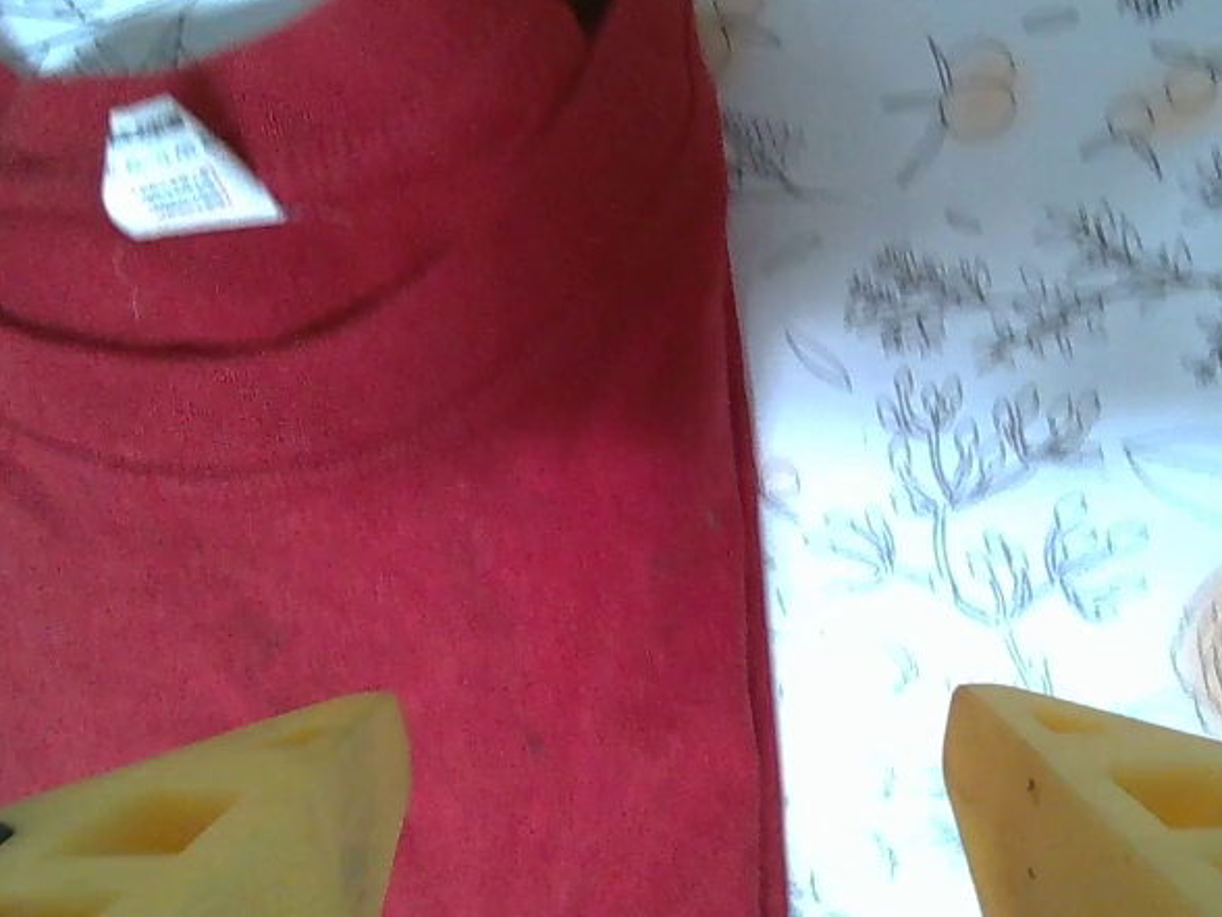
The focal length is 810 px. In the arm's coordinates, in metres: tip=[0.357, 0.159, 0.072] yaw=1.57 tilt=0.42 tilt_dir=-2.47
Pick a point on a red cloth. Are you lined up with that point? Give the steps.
Red cloth: pixel (408, 439)
Spot straight below the gripper: (753, 583)
Offset right in the image ≈ -0.057 m
Offset up in the image ≈ 0.027 m
Image right, in the arm's axes = (cos(yaw), sin(yaw)) = (cos(1.57), sin(1.57)) = (0.001, 1.000)
Image up, in the arm's axes = (-sin(yaw), cos(yaw)) = (-1.000, 0.001)
Move = offset right * image right + offset up * image up = -0.057 * (0.001, 1.000) + 0.027 * (-1.000, 0.001) = (-0.027, -0.057) m
Target = tip + move = (0.357, 0.159) + (-0.027, -0.057) = (0.330, 0.102) m
Length of the move = sqrt((-0.027)^2 + (-0.057)^2) = 0.063 m
Lined up (within 0.02 m)? 0.063 >= 0.02, so no
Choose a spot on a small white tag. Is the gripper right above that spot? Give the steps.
Small white tag: pixel (173, 179)
Spot straight below the gripper: (753, 583)
Offset right in the image ≈ -0.090 m
Offset up in the image ≈ 0.071 m
Image right, in the arm's axes = (cos(yaw), sin(yaw)) = (cos(1.57), sin(1.57)) = (0.001, 1.000)
Image up, in the arm's axes = (-sin(yaw), cos(yaw)) = (-1.000, 0.001)
Move = offset right * image right + offset up * image up = -0.090 * (0.001, 1.000) + 0.071 * (-1.000, 0.001) = (-0.071, -0.090) m
Target = tip + move = (0.357, 0.159) + (-0.071, -0.090) = (0.286, 0.069) m
Length of the move = sqrt((-0.071)^2 + (-0.090)^2) = 0.115 m
Lined up (within 0.02 m)? 0.115 >= 0.02, so no
